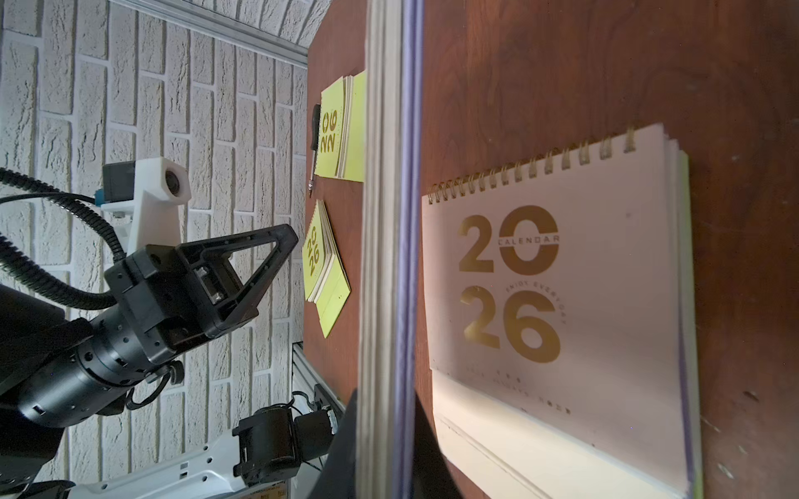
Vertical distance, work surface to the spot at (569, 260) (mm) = 38
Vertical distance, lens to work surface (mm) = 185
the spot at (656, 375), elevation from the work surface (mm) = 35
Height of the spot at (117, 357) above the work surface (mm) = 242
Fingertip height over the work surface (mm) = 134
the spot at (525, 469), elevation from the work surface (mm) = 33
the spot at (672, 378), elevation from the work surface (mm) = 35
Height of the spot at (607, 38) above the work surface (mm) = 0
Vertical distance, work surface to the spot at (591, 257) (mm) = 37
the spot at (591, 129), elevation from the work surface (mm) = 0
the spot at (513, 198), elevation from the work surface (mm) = 38
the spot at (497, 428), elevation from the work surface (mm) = 34
